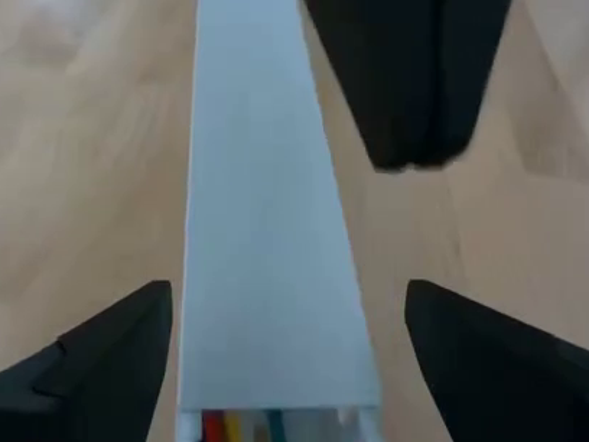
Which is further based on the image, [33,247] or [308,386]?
[33,247]

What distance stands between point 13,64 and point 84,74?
0.135ft

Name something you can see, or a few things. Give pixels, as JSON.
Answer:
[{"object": "white slotted cable duct", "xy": [264, 243]}]

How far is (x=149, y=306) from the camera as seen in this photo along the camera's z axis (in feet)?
0.28

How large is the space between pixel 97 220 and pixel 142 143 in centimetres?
5.2

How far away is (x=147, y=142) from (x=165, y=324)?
151 millimetres

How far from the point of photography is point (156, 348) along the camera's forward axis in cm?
9.0

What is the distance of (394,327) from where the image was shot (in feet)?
0.59

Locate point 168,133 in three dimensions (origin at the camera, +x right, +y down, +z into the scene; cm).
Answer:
(-6.4, -4.4, 23.3)

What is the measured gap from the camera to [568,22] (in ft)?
1.26

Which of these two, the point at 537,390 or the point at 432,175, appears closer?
the point at 537,390

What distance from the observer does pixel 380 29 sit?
0.210 ft

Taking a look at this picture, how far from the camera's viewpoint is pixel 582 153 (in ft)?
0.89

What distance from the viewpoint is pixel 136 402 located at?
80mm

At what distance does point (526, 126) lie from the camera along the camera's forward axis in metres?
0.28

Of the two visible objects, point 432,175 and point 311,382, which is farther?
point 432,175

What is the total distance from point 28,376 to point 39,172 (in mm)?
169

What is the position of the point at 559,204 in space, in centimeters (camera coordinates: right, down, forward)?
(12.9, -0.8, 24.0)
